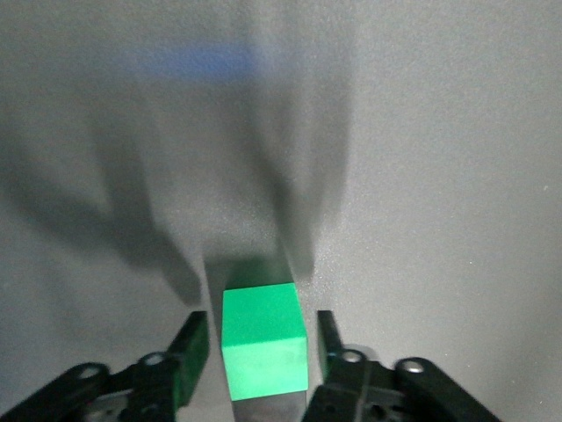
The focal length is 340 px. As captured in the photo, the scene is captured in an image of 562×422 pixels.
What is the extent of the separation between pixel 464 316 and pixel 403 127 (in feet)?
0.405

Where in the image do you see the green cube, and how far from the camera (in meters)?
(262, 343), 0.126 meters

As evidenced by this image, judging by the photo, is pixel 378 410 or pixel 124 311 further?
pixel 124 311

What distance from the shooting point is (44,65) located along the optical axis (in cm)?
10.8

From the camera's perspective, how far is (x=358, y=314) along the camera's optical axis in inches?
7.15

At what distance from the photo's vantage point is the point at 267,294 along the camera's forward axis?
15.5 cm

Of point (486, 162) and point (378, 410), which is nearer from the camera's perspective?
point (378, 410)

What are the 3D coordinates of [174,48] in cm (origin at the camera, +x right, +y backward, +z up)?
(-3.5, -11.0, 5.4)

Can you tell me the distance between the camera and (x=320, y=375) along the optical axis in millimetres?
198

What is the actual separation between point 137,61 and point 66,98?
2.8cm

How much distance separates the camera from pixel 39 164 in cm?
12.3

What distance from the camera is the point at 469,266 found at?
173 millimetres

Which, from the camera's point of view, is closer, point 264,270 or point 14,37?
point 14,37

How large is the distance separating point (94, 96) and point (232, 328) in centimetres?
9.8

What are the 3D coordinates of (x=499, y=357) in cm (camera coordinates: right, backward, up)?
(13.9, -21.7, -9.2)

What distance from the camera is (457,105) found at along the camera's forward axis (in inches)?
5.10

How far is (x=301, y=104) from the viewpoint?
4.84 inches

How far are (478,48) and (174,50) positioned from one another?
0.345 ft
